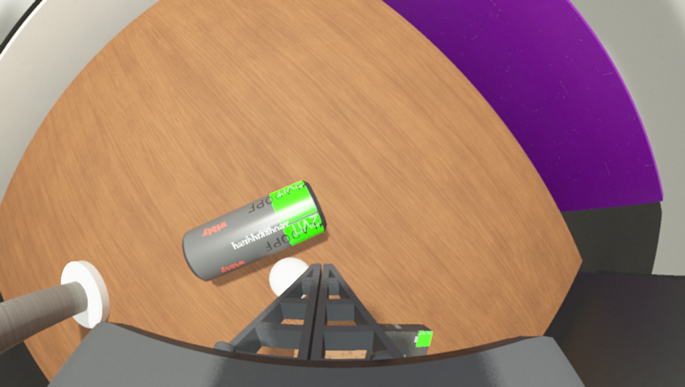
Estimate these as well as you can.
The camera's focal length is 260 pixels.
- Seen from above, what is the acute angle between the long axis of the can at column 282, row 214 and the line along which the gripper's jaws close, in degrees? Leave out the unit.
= 24
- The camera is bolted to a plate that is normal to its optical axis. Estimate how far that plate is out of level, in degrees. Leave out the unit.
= 11
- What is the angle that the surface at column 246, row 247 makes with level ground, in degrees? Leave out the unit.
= 24
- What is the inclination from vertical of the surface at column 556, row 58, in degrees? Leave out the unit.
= 0
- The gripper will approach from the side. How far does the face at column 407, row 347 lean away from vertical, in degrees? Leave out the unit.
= 90
